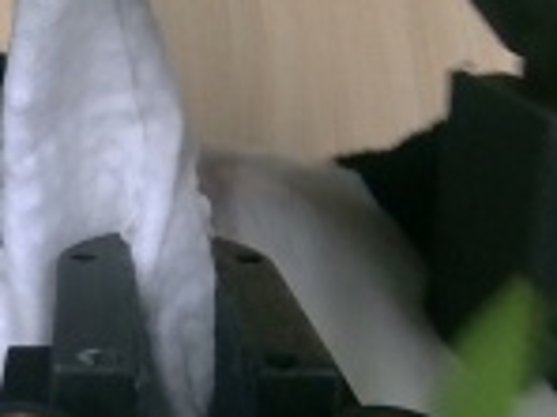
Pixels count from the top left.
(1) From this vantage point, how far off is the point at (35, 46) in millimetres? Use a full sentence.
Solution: The z-distance from the camera to the point at (35, 46) is 92 mm.
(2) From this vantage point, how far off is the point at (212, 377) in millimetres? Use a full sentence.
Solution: The z-distance from the camera to the point at (212, 377) is 99 mm.
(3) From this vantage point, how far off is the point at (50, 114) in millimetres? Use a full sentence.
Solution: The z-distance from the camera to the point at (50, 114) is 95 mm.
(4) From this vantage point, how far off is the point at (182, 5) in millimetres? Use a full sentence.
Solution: The z-distance from the camera to the point at (182, 5) is 257 mm.
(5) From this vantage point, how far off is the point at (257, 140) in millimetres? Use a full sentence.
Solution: The z-distance from the camera to the point at (257, 140) is 244 mm.
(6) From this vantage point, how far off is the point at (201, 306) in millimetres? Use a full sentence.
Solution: The z-distance from the camera to the point at (201, 306) is 99 mm.
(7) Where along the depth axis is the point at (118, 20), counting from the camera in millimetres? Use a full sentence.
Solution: The picture puts the point at (118, 20) at a depth of 97 mm.
